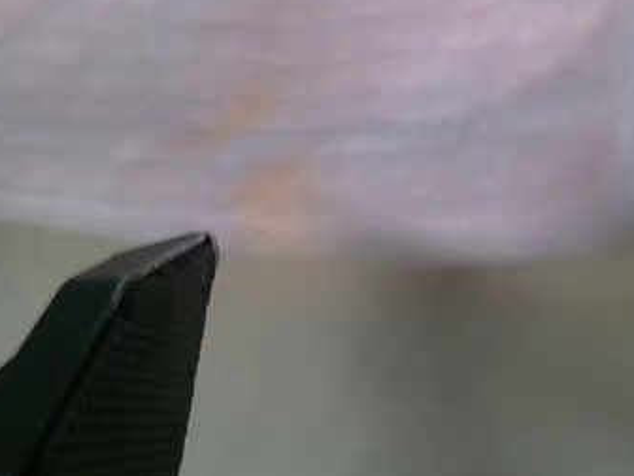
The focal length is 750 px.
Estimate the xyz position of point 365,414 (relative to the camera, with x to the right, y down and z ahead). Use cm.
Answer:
(0.8, 2.9, 12.5)

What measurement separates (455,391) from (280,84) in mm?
92

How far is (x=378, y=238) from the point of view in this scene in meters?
0.14

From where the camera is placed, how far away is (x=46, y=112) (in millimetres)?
218

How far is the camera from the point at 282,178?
16.7cm

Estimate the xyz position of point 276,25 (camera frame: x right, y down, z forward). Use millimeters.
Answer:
(-10, -55, 193)

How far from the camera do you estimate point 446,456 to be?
11.7 centimetres

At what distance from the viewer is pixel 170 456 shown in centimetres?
8.6

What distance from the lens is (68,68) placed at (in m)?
0.22

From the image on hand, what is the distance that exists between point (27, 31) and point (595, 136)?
184 millimetres

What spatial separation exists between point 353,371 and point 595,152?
0.06 m

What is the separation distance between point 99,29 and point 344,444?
0.16 meters

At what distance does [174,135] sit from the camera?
0.19 m

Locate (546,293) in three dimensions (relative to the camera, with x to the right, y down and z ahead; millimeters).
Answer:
(39, 10, 124)

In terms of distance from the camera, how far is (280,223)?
158 millimetres

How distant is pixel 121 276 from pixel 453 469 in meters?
0.06

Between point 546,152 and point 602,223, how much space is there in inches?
0.81

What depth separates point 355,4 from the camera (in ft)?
0.61
